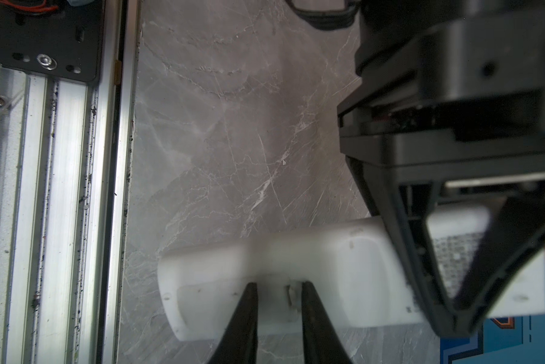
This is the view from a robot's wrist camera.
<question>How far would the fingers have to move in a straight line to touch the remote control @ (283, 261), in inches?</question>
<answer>Roughly 0.5in.</answer>
